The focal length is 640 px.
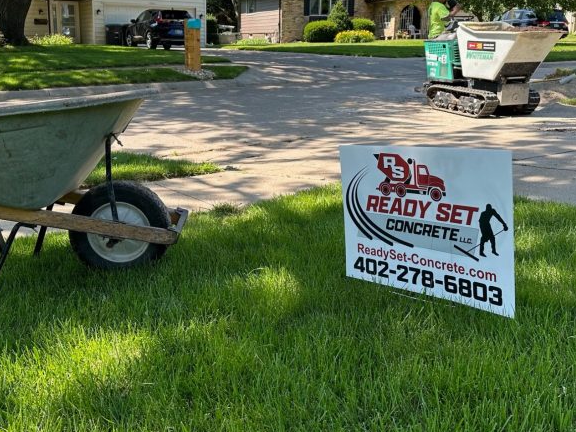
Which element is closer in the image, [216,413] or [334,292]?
[216,413]

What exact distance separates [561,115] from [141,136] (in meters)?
6.77

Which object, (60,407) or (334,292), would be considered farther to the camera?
(334,292)

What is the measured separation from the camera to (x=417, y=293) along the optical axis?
3.15m

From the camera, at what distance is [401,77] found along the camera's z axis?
17441 millimetres

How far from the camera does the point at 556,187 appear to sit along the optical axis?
18.2ft

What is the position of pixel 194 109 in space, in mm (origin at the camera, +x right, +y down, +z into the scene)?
(-1689, -1922, 11399)

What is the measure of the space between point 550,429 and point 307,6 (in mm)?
41126

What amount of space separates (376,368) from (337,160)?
4616 millimetres

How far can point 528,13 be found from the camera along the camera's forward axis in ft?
99.4

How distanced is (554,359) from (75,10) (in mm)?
34248

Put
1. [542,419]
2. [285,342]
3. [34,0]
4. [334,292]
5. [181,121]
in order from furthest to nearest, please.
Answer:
[34,0]
[181,121]
[334,292]
[285,342]
[542,419]

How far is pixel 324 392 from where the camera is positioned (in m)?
2.30

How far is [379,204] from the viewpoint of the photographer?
3.11 m

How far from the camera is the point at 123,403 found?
90.2 inches

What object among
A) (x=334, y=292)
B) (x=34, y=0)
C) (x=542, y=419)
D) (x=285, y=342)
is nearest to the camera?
(x=542, y=419)

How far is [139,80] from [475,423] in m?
13.4

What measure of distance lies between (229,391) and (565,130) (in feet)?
25.6

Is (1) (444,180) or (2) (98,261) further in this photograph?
(2) (98,261)

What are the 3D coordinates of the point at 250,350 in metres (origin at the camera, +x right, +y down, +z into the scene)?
(-0.15, 0.53, 2.59)

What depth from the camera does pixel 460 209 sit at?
9.31ft

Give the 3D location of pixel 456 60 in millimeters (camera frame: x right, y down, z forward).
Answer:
(2834, -2621, 10703)

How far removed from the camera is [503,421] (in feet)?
7.03
